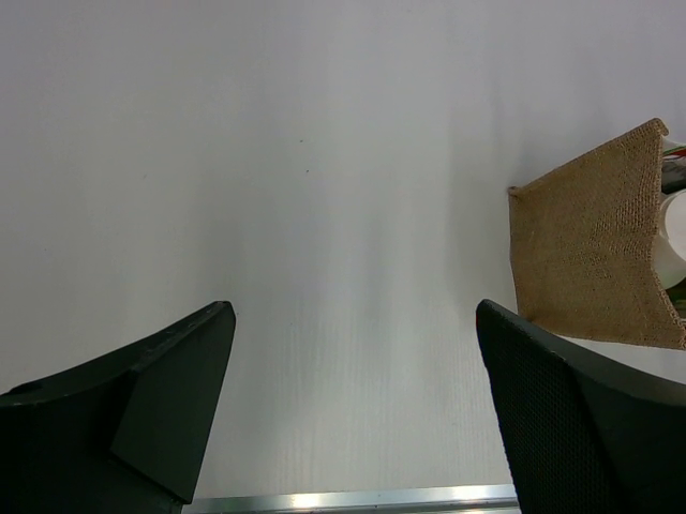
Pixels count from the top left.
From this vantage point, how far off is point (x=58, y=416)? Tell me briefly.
6.6 centimeters or so.

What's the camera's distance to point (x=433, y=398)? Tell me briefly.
About 36.2 centimeters.

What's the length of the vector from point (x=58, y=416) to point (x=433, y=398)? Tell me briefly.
Roughly 33.4 centimeters.

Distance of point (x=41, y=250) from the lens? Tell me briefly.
Maybe 33.7 centimeters.

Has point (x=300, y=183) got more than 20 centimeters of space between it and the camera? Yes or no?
Yes

